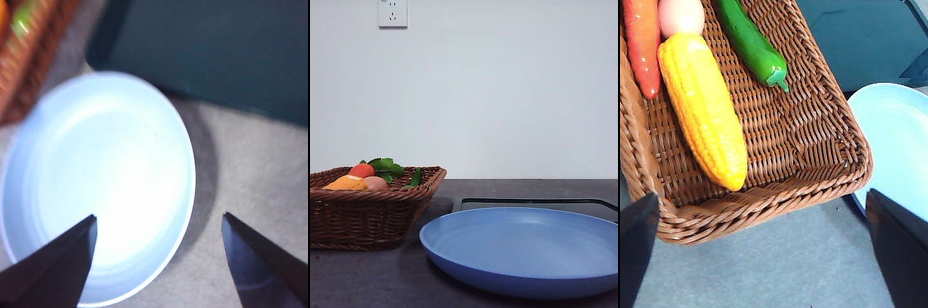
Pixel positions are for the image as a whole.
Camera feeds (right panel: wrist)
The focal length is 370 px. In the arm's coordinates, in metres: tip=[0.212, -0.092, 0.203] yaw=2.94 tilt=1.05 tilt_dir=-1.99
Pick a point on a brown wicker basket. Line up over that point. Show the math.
Brown wicker basket: at (823, 136)
Where the gripper would land: (671, 306)
Error right in the picture ≈ 0.111 m
Error up in the picture ≈ 0.138 m
Picture right, in the arm's axes = (cos(yaw), sin(yaw)) = (cos(2.94), sin(2.94)) = (-0.980, 0.200)
Picture up, in the arm's axes = (-sin(yaw), cos(yaw)) = (-0.200, -0.980)
Move = error right * picture right + error up * picture up = 0.111 * (-0.980, 0.200) + 0.138 * (-0.200, -0.980) = (-0.136, -0.113) m
Target = tip + move = (0.212, -0.092) + (-0.136, -0.113) = (0.076, -0.205) m
Distance to move = sqrt((-0.136)^2 + (-0.113)^2) = 0.177 m
Lined up before the move (within 0.02 m)? 0.177 >= 0.02, so no
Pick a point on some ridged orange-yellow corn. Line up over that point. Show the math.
Ridged orange-yellow corn: at (703, 107)
Where the gripper would land: (671, 306)
Error right in the picture ≈ -0.005 m, ignoring height (the point only appears right of the landing spot because of the viewpoint)
Error up in the picture ≈ 0.125 m
Picture right, in the arm's axes = (cos(yaw), sin(yaw)) = (cos(2.94), sin(2.94)) = (-0.980, 0.200)
Picture up, in the arm's axes = (-sin(yaw), cos(yaw)) = (-0.200, -0.980)
Move = error right * picture right + error up * picture up = -0.005 * (-0.980, 0.200) + 0.125 * (-0.200, -0.980) = (-0.020, -0.123) m
Target = tip + move = (0.212, -0.092) + (-0.020, -0.123) = (0.192, -0.215) m
Distance to move = sqrt((-0.020)^2 + (-0.123)^2) = 0.125 m
Lined up before the move (within 0.02 m)? 0.125 >= 0.02, so no
